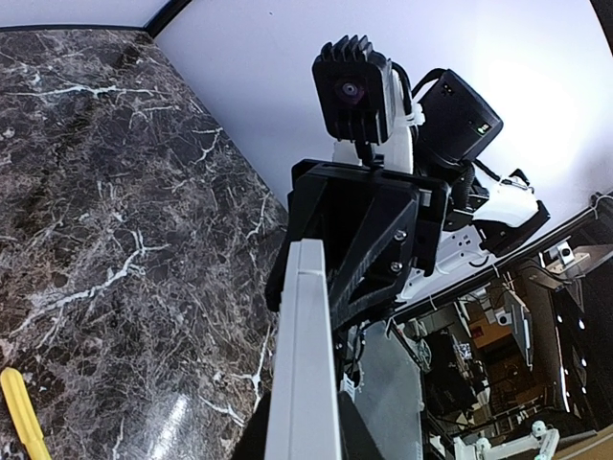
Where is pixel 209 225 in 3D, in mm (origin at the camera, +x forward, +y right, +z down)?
(480, -133, -8)

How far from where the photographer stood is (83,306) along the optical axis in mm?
256

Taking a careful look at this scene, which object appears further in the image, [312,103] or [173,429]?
[312,103]

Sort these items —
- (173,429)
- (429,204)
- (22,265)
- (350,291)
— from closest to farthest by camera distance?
(350,291)
(429,204)
(22,265)
(173,429)

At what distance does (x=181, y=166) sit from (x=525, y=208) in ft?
1.715

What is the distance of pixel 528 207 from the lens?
39.4 centimetres

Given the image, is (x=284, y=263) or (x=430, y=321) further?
(x=430, y=321)

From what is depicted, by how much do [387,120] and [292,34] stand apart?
0.603m

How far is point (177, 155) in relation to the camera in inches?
19.40

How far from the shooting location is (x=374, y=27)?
59.2 centimetres

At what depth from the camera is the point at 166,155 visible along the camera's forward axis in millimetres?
470

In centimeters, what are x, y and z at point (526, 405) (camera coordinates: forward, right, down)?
(323.0, 305.4, 233.9)

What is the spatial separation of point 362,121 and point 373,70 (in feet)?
0.097

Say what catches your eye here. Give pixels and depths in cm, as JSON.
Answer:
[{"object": "remote", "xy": [305, 355], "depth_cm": 8.1}]

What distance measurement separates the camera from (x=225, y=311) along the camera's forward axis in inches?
16.52

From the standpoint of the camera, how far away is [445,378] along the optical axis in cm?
313.1

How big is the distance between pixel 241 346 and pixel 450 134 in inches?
13.80

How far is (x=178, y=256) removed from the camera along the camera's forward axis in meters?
0.398
